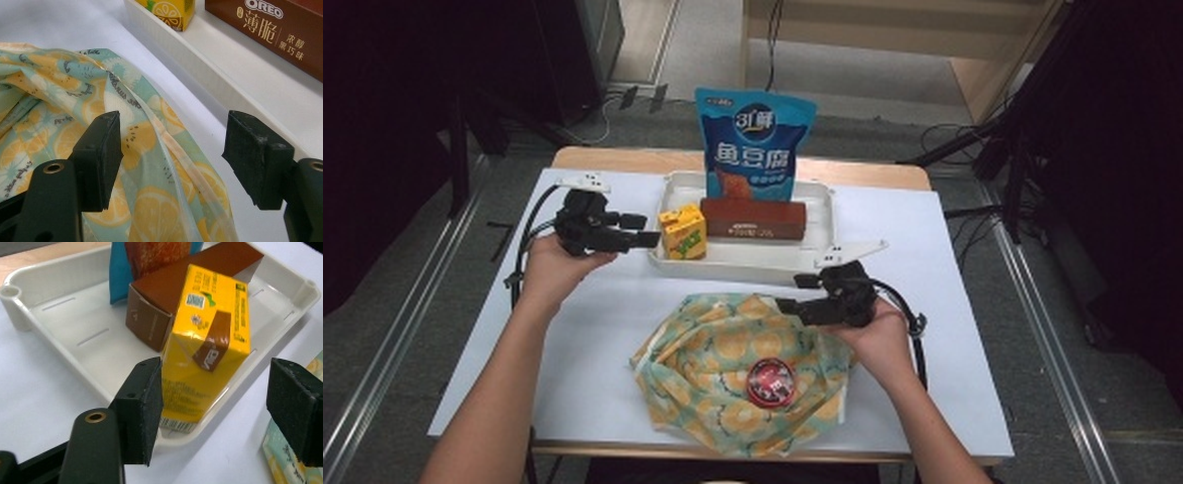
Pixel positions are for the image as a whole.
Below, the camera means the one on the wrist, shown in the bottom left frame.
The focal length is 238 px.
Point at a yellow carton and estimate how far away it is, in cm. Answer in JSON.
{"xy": [206, 345], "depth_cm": 11.3}
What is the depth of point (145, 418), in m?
0.077
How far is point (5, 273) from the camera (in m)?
0.274
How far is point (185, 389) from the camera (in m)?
0.144
